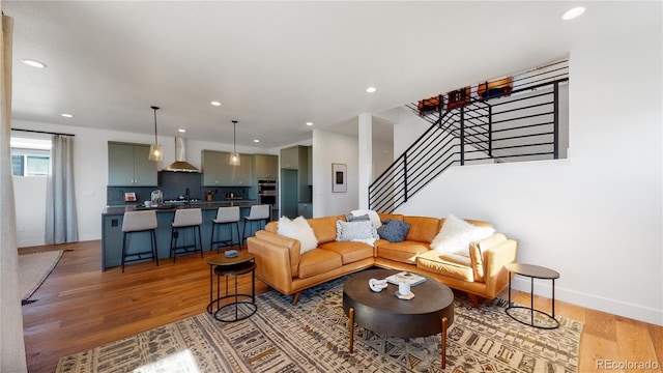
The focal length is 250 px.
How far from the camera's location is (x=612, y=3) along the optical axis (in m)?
2.01

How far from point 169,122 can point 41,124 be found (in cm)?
277

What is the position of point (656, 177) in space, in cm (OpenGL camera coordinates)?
(313, 8, -238)

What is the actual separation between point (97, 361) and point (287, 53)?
3132 millimetres

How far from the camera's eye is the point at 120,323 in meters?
2.39

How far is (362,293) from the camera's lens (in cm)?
208

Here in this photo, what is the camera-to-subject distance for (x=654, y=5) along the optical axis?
206cm

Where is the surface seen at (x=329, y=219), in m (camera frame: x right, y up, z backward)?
(-0.02, -0.52, -3.93)

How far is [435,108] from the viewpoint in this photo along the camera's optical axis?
559cm

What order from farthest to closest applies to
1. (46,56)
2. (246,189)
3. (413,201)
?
1. (246,189)
2. (413,201)
3. (46,56)

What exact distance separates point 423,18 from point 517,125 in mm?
4082

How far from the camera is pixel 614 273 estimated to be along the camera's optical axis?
8.46 ft

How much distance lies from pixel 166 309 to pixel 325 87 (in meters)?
3.36

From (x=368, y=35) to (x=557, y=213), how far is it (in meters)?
2.97

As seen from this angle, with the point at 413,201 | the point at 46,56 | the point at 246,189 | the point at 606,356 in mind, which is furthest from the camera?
the point at 246,189

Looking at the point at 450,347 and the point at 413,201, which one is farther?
the point at 413,201

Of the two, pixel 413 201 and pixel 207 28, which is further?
pixel 413 201

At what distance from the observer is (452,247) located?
3078 mm

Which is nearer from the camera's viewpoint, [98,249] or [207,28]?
[207,28]

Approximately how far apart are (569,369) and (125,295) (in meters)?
4.37

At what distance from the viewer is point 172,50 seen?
99.7 inches

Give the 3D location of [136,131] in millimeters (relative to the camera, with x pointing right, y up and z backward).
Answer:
(-4922, 1397, -6215)

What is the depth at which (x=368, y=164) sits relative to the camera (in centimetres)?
496
